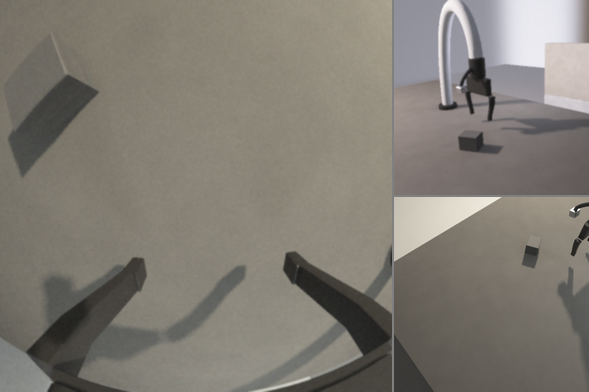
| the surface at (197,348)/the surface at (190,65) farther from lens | the surface at (197,348) |
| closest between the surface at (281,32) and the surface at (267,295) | the surface at (281,32) |
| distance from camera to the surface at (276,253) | 164 millimetres |
